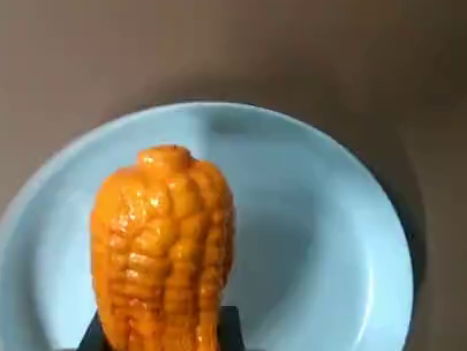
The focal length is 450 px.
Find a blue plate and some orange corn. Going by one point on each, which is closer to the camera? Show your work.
Blue plate: at (319, 288), depth: about 21.3 cm
Orange corn: at (163, 213), depth: about 11.2 cm
Compare the depths: 11.2 < 21.3
Closer: orange corn
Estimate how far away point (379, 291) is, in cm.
21.2
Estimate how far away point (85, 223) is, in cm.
19.7
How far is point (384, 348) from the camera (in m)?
0.214
